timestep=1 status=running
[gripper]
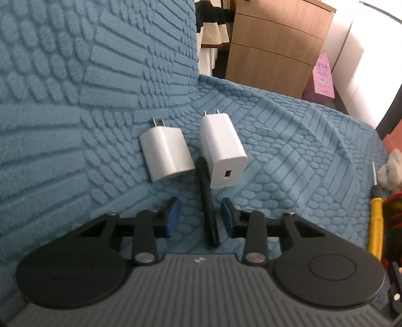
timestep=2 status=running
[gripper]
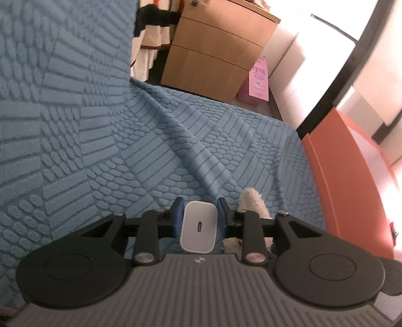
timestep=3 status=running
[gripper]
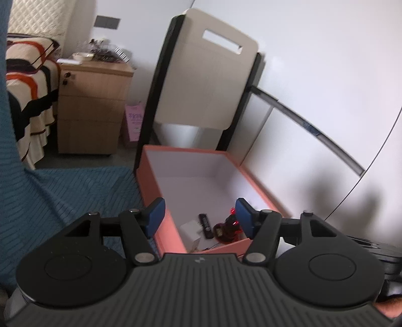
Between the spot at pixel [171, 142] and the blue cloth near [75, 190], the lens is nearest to the blue cloth near [75, 190].
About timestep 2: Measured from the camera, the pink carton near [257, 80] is 110.4 centimetres away.
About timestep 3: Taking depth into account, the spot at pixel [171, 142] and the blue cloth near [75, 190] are 87.4 centimetres apart.
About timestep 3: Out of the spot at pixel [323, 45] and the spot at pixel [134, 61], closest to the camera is the spot at pixel [323, 45].
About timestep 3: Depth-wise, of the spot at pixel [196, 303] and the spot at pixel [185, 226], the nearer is the spot at pixel [196, 303].
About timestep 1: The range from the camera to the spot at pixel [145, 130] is 14.3 centimetres.
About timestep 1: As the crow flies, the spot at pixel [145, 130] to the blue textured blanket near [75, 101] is 7.2 centimetres.
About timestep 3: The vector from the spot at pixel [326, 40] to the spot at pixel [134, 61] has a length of 128.1 centimetres.
